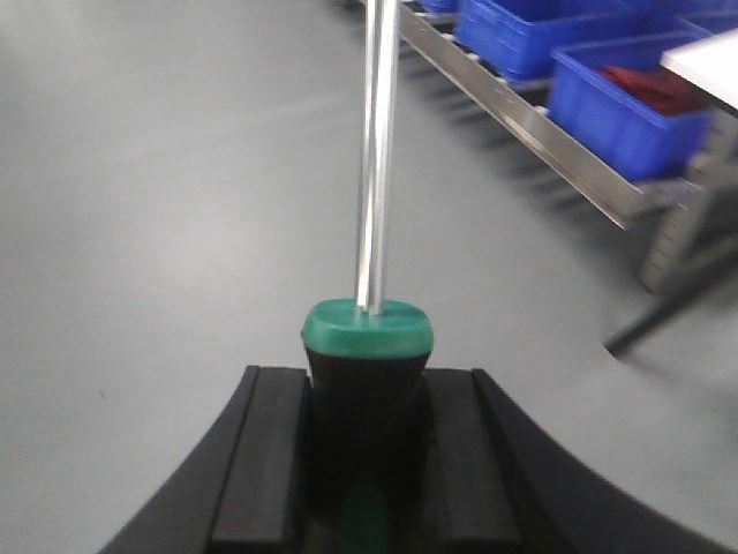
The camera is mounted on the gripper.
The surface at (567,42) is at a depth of 1.53 m.
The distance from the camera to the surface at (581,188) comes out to 1.38 m.
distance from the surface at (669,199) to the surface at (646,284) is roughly 0.29 m
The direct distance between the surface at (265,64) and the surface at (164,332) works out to 1.30 m.
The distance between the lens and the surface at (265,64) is 2.32 m.
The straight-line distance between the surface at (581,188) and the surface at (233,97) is 1.35 m.
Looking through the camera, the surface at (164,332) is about 1.46 m away.
